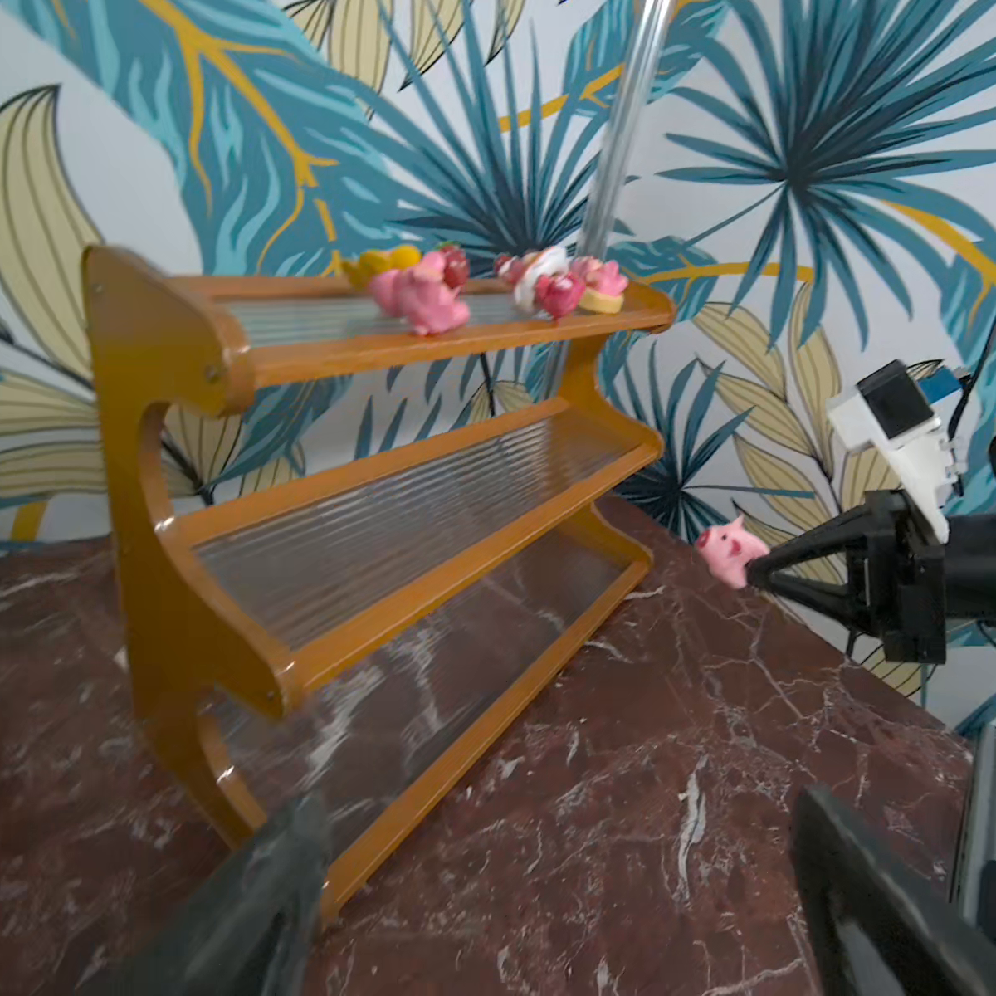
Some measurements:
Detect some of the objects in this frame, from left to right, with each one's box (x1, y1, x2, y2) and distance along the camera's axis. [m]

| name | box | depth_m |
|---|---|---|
| orange shelf rack | [84, 247, 674, 915] | 0.310 |
| yellow toy | [339, 243, 422, 292] | 0.301 |

